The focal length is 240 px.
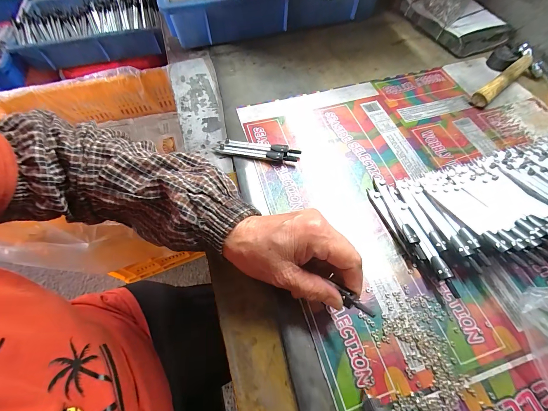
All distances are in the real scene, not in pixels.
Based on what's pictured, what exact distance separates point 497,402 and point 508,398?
0.011m

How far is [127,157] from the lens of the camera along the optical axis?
22.5 cm

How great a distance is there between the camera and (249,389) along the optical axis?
0.208 m

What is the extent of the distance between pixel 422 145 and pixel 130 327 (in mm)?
471

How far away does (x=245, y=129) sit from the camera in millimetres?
367

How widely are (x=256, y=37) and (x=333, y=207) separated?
379 mm

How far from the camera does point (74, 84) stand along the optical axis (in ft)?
1.988

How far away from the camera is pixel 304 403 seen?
0.202 meters

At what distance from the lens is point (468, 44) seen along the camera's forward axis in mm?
427

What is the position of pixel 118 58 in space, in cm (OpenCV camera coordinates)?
(-44.7, -42.4, 70.5)

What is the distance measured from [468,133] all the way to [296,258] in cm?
34.3

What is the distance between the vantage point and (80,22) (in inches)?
26.87

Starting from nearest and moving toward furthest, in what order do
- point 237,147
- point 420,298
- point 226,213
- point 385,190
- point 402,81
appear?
1. point 226,213
2. point 420,298
3. point 385,190
4. point 237,147
5. point 402,81

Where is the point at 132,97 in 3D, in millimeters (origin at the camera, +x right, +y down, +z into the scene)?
(-377, -289, 653)

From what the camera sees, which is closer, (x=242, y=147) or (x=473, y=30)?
(x=242, y=147)

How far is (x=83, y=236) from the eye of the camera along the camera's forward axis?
0.507 meters

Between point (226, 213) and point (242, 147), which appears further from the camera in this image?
point (242, 147)

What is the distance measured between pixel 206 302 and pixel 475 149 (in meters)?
0.458

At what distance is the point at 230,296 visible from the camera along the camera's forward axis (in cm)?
24.6

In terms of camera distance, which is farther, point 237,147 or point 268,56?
point 268,56

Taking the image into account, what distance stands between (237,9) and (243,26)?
0.092 feet

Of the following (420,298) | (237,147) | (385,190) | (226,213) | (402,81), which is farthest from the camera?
(402,81)

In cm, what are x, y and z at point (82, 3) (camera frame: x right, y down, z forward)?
(-54.3, -57.3, 69.4)
